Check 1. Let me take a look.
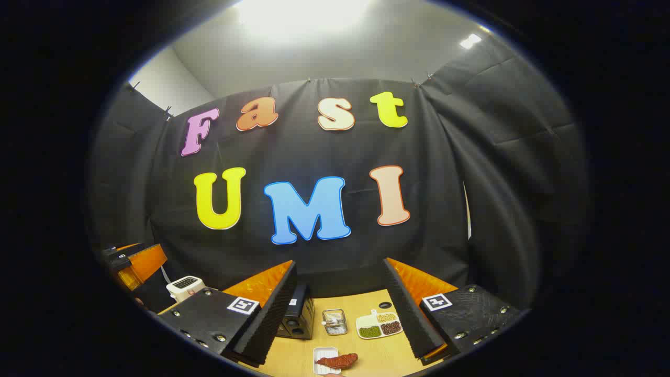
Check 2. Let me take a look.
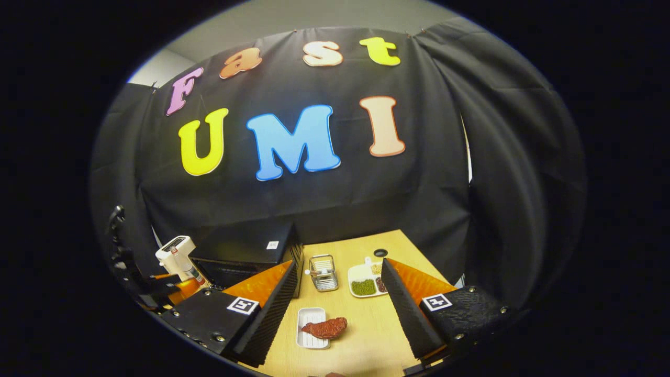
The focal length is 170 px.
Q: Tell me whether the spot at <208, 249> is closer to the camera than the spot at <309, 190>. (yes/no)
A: yes
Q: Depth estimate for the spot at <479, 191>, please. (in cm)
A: around 54.3 cm
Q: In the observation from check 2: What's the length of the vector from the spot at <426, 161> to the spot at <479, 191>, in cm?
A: around 30.4 cm
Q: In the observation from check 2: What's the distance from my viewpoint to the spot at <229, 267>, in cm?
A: around 36.2 cm
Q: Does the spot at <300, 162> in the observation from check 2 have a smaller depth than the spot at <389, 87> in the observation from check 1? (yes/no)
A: yes
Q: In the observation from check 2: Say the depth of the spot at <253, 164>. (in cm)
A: around 62.2 cm
